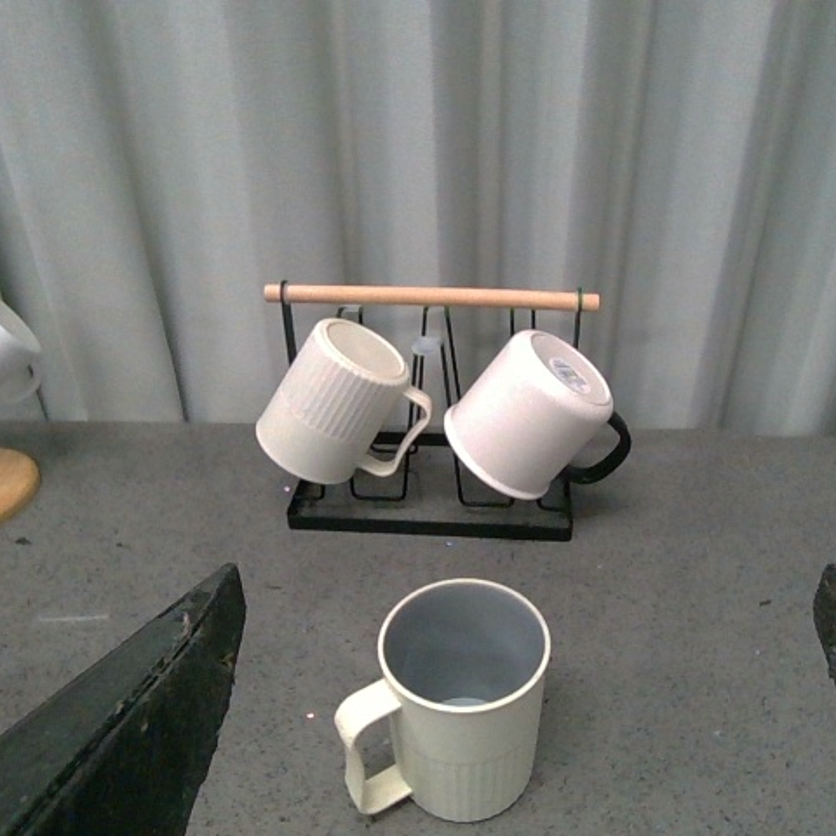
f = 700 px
forward reach from the jaw tips to the cup at (540, 399): 322 mm
offset to the white mug at (464, 648), gripper frame: left 6 mm, down 234 mm and forward 199 mm
required lateral move for the cup at (540, 399): right
